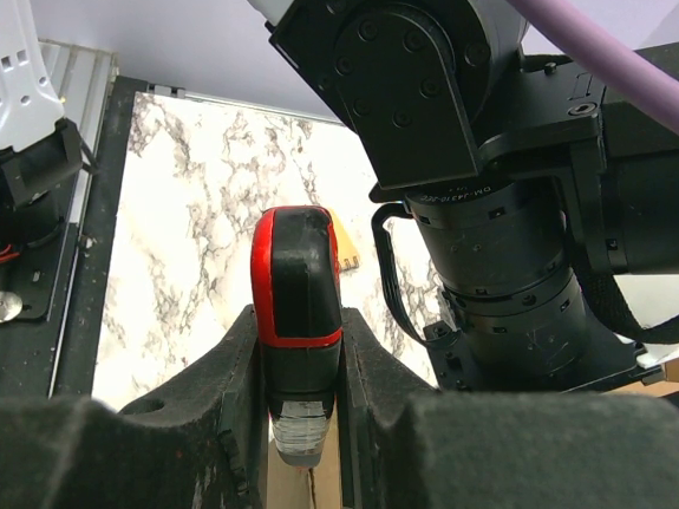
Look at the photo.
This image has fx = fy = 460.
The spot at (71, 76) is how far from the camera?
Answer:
56 cm
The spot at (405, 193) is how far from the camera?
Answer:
18 cm
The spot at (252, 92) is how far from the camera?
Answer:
69 cm
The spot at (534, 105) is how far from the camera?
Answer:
15 cm
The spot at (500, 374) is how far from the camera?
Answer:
22 cm
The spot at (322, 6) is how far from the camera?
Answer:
14 cm
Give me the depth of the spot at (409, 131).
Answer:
15 cm
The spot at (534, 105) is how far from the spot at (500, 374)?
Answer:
13 cm
